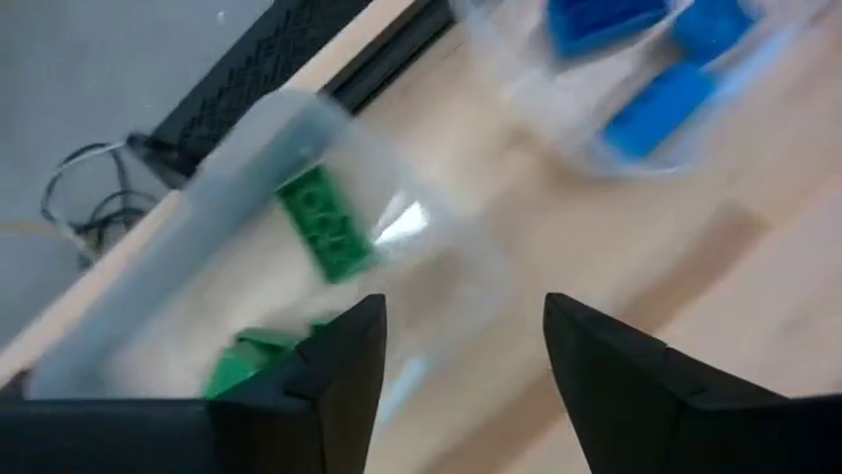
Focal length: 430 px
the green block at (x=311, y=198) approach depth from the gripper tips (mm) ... 141
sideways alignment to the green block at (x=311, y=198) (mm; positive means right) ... -76
